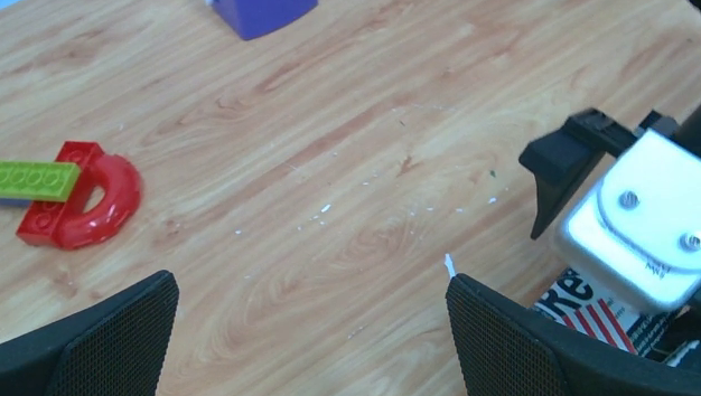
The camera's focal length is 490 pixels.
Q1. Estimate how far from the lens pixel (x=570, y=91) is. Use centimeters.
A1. 43.4 cm

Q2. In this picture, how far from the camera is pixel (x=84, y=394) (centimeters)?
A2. 8.6 cm

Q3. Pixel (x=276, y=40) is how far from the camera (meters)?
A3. 0.498 m

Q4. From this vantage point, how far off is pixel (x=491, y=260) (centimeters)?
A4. 34.6 cm

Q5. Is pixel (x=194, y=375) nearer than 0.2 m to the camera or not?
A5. No

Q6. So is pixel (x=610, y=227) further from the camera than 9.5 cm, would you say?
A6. Yes

